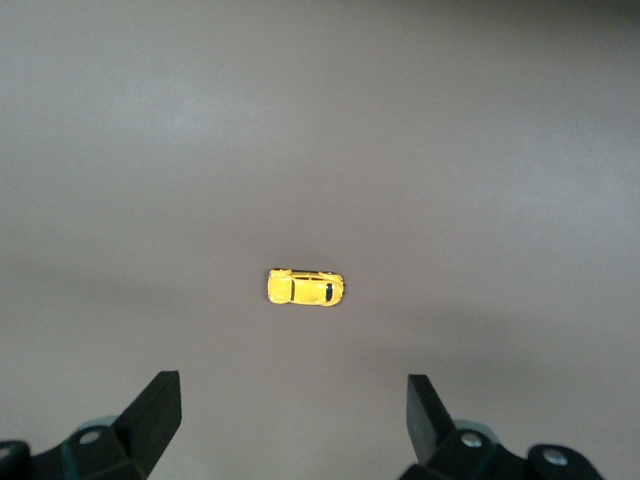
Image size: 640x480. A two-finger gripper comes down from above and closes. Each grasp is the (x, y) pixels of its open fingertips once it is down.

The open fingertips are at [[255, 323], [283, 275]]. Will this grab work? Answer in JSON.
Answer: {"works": false, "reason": "finger_hits_object"}

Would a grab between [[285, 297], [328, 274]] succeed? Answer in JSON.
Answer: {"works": false, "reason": "too_narrow"}

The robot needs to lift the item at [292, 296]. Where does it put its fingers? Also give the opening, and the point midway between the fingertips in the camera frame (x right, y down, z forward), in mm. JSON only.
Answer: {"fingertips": [[304, 305], [307, 264]], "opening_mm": 60, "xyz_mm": [-23, 62, 550]}

